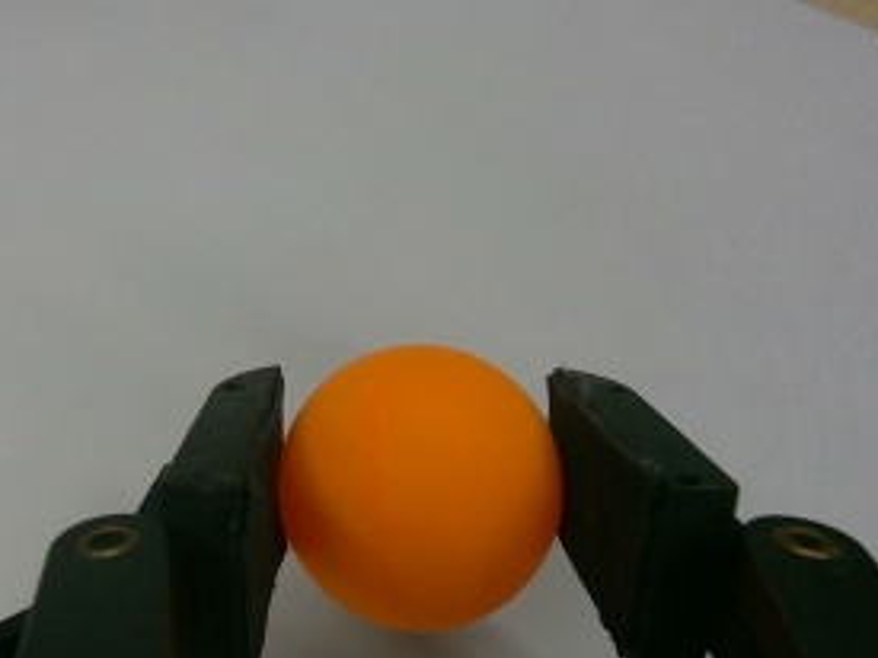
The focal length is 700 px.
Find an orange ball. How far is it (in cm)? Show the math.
Pixel: (419, 455)
Opposite edges: (320, 388), (519, 586)
Size in the image = sqrt((519 - 320)^2 + (586 - 388)^2) = 281 px
Physical size ≈ 3.5 cm
Distance = focal length * physical size / size in the image = 700 * 3.5 / 281 = 8.7 cm
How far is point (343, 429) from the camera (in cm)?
8.4
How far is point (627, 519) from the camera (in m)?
0.075
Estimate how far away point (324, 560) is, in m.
0.084
